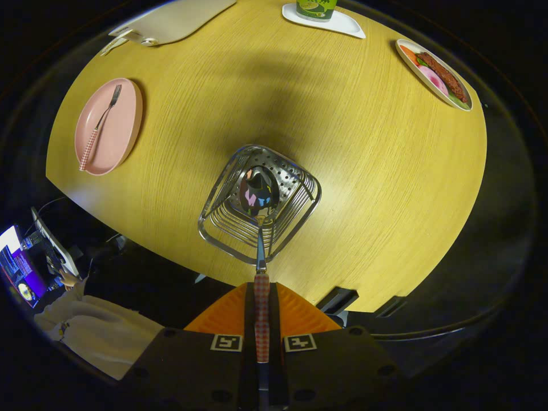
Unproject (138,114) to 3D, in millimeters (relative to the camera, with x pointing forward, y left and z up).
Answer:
(193, 199, 161)

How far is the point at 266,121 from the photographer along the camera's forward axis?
21.6 cm

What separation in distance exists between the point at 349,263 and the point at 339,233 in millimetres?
68

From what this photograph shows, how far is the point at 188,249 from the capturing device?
11.02 inches

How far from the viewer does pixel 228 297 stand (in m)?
0.110

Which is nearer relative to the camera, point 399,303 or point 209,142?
point 209,142

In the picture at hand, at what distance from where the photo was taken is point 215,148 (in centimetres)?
22.8

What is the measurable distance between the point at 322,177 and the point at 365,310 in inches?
13.50

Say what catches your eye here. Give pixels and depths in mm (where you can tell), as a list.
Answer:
- checked-handled steel spoon [260, 197]: 196 mm
- pink plate [123, 143]: 219 mm
- matching fork [89, 148]
- square wire cutlery holder [220, 225]

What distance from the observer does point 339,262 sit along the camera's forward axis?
0.900ft

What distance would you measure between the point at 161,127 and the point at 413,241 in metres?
0.464

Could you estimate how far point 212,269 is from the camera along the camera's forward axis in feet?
0.955

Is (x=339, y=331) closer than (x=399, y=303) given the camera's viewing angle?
Yes

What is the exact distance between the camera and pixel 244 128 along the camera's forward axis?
0.219 meters

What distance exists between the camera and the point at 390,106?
194mm

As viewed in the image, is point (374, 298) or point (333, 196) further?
point (374, 298)

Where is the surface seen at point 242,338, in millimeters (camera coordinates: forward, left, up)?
(61, 13, -67)

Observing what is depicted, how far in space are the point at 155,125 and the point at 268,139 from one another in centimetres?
17.4
